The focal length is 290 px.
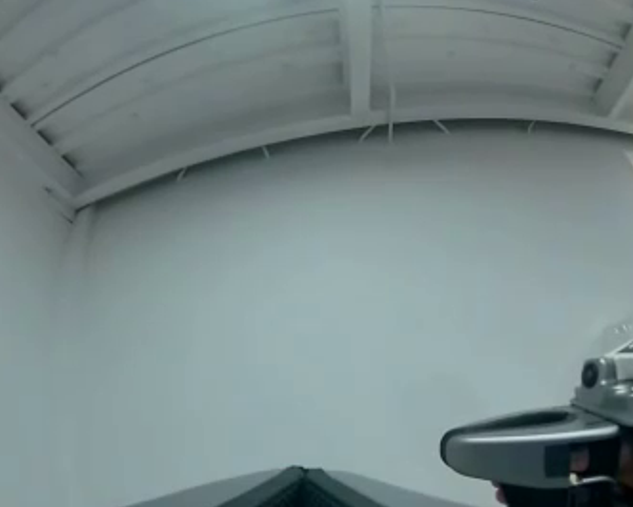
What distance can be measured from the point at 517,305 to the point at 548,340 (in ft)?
0.673

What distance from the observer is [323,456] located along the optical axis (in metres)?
0.897

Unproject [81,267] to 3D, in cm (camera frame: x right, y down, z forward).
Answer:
(-140.3, 1.0, 144.0)

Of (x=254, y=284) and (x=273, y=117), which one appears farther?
(x=273, y=117)

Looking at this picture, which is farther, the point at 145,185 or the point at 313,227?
the point at 145,185

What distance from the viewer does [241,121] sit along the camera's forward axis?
5.284 ft

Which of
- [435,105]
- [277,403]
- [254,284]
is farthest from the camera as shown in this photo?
[435,105]

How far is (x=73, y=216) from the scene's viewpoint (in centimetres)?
158.5

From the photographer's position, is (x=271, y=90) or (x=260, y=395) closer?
(x=260, y=395)

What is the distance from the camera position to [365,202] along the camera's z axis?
146.7 cm

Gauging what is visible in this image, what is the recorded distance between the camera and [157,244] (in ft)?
4.850

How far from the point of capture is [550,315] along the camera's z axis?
3.609ft

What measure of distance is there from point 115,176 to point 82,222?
0.389 m

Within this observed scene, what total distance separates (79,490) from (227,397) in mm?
974

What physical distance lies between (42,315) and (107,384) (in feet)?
1.899

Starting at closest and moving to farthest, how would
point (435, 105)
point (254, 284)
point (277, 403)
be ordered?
point (277, 403) → point (254, 284) → point (435, 105)

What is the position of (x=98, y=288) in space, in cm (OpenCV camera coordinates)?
(-123.4, 13.9, 138.3)

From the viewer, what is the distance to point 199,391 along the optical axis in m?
1.057

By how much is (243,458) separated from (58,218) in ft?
5.893

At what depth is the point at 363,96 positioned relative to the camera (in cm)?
145.6

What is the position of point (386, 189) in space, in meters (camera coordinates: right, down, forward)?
(0.352, -0.332, 1.500)

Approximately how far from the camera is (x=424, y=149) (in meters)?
1.635

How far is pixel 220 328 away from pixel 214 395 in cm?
29.7
